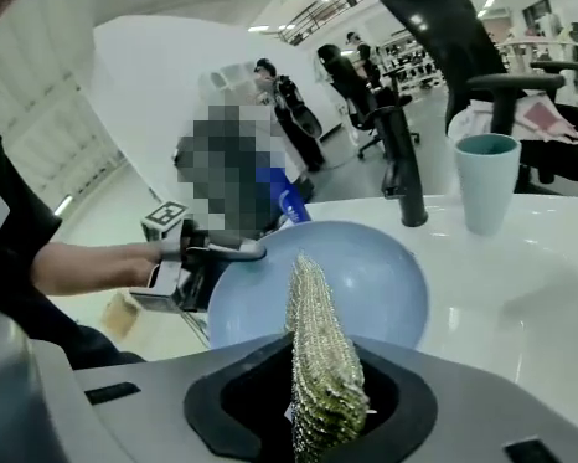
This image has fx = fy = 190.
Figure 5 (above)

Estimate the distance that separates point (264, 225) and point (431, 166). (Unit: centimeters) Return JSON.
{"answer_cm": 136}
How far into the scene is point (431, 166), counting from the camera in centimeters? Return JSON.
{"answer_cm": 111}
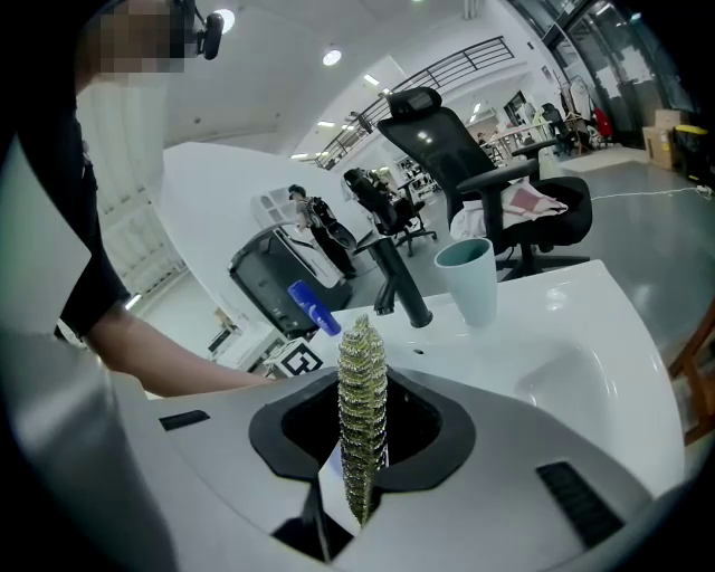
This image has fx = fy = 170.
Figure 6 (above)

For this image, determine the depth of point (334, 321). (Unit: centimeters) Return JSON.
{"answer_cm": 45}
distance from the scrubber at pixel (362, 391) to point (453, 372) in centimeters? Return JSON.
{"answer_cm": 21}
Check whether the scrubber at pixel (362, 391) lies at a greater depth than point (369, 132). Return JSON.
{"answer": false}
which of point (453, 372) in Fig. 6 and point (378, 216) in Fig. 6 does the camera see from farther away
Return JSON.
{"answer": "point (378, 216) in Fig. 6"}
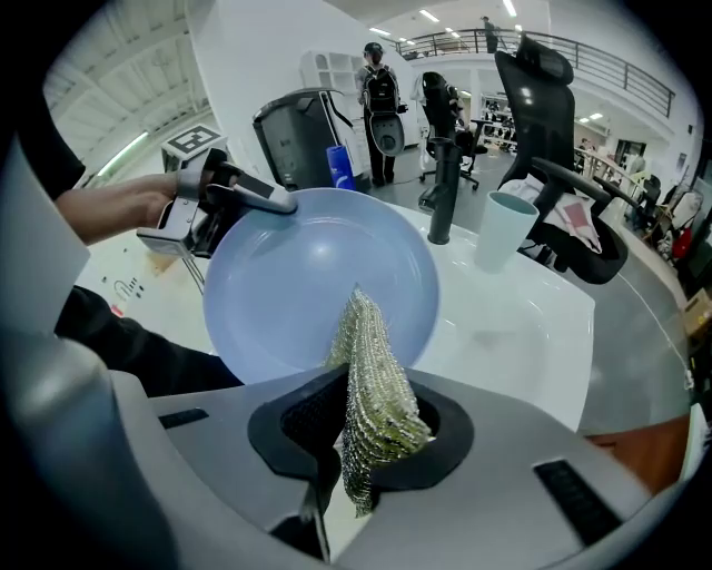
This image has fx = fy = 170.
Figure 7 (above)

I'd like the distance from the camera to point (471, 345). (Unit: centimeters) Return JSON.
{"answer_cm": 20}
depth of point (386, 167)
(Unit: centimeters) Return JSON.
{"answer_cm": 190}
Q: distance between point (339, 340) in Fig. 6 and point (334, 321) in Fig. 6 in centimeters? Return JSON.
{"answer_cm": 5}
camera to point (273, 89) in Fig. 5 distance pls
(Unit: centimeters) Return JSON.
{"answer_cm": 181}
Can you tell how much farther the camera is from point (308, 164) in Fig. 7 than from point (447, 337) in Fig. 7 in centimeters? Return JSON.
{"answer_cm": 85}
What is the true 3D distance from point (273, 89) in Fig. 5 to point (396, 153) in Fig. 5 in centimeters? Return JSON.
{"answer_cm": 218}
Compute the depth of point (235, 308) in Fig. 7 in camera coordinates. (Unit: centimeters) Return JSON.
{"answer_cm": 16}
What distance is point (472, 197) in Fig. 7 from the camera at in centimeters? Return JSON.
{"answer_cm": 137}
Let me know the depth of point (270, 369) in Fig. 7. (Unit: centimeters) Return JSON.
{"answer_cm": 14}
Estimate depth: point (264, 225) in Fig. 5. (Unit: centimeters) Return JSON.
{"answer_cm": 150}
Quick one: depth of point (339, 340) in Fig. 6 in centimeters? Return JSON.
{"answer_cm": 43}
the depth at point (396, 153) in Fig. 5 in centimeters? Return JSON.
{"answer_cm": 21}
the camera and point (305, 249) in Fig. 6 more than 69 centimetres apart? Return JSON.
{"answer": true}
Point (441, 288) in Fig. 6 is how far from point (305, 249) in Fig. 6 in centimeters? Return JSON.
{"answer_cm": 122}
